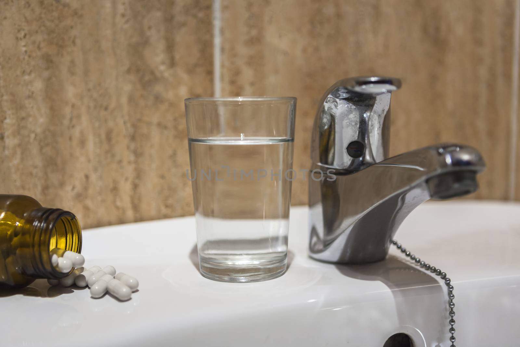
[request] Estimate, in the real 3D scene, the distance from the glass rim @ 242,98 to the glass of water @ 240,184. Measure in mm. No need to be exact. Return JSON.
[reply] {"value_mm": 56}
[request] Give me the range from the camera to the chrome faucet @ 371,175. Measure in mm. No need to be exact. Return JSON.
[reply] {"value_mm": 422}
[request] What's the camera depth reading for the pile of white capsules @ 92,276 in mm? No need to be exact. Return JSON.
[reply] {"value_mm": 428}
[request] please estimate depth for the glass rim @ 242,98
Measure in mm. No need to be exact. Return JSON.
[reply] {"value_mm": 425}
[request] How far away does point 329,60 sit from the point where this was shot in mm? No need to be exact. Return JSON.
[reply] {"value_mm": 640}
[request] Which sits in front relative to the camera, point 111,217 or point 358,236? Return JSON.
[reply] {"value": "point 358,236"}
